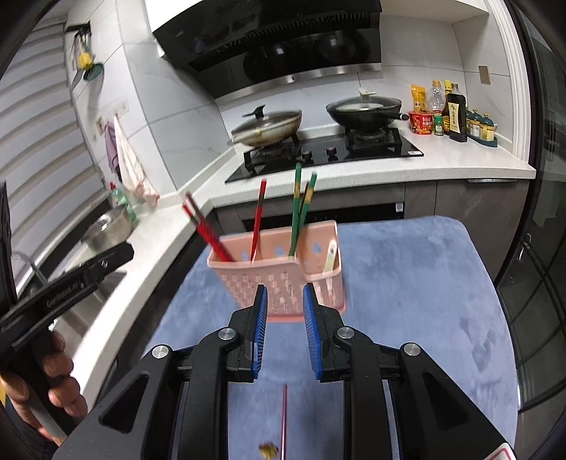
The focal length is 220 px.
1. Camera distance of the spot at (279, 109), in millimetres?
1039 millimetres
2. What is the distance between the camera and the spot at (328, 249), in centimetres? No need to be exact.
32 centimetres
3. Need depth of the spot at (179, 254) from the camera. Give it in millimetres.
602 millimetres
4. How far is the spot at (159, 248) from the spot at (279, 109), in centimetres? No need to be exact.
92 centimetres
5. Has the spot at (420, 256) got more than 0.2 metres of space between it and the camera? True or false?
True
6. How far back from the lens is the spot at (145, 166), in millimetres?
725 millimetres
